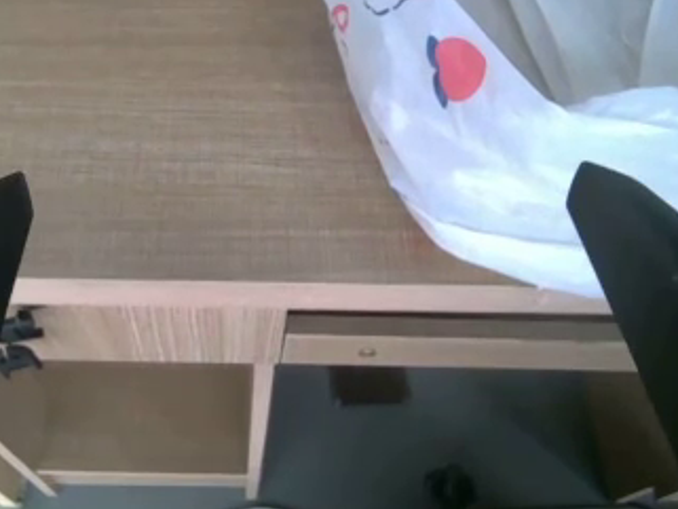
From where this photo was taken, how far away is the spot at pixel (x=243, y=163)? [mm] A rough figure will do. Answer in a sentence.
I'd estimate 350 mm.

What distance is the shopping bag @ (x=529, y=41) from the camera at? [mm] A rough figure will do. Tell me briefly.
Close to 410 mm.

Going by depth from the camera, is the spot at pixel (x=239, y=438) the nearer one relative to the spot at pixel (x=286, y=87)? Write 1 for yes and 0 for no.
0

I'm checking: the spot at pixel (x=208, y=39) further than 200 mm from the camera? Write 1 for yes and 0 for no.
1

Estimate how far the spot at pixel (x=239, y=438) lies from the shopping bag @ (x=529, y=41) in the physical scene. [mm] A rough figure will do. Tell me briefly.
~600 mm

